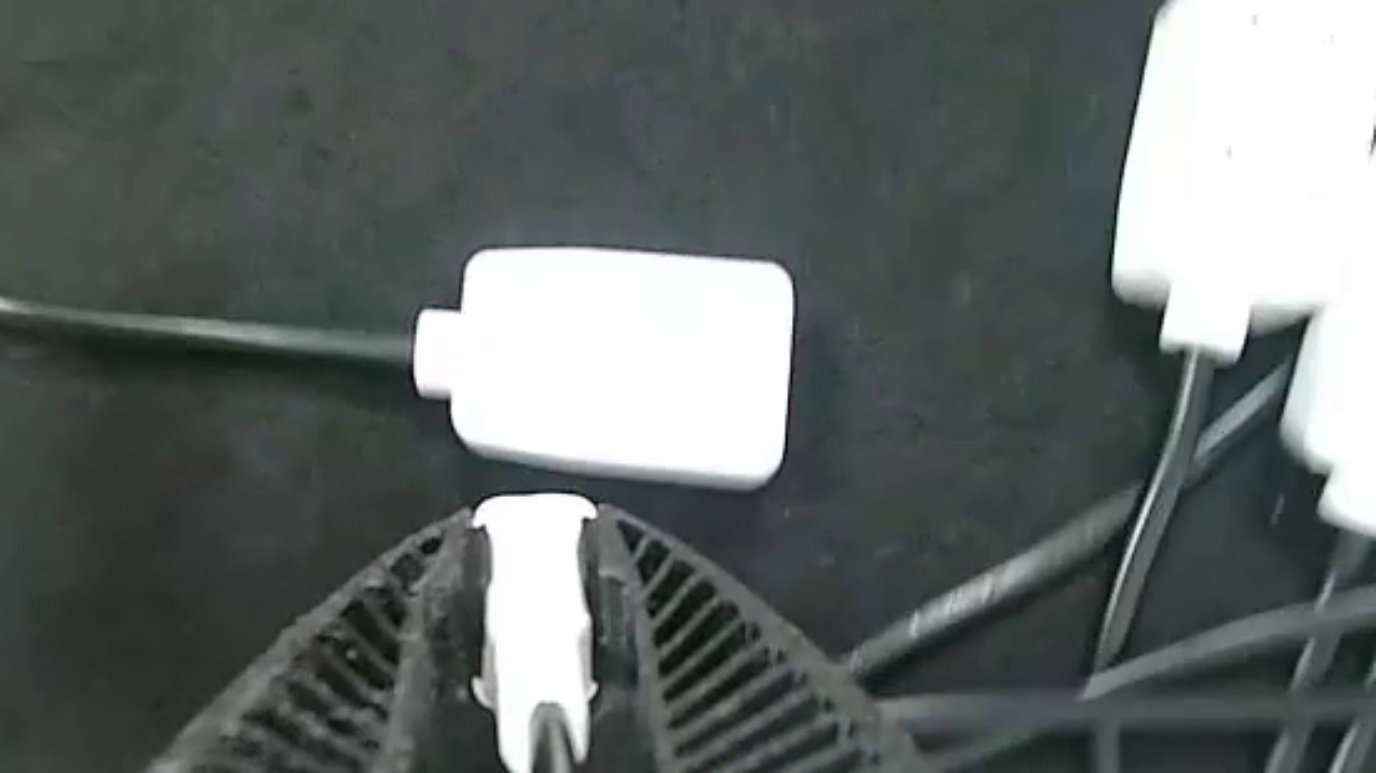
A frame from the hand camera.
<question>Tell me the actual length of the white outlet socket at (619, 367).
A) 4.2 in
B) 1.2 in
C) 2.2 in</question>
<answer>C</answer>
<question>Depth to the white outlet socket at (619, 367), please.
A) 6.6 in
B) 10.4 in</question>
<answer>A</answer>
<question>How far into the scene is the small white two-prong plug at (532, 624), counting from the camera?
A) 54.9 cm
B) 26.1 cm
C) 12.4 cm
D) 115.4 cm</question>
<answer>C</answer>
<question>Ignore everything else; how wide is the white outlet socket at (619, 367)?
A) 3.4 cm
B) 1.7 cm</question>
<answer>A</answer>
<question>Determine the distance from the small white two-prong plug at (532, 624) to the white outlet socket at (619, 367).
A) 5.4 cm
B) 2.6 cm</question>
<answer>A</answer>
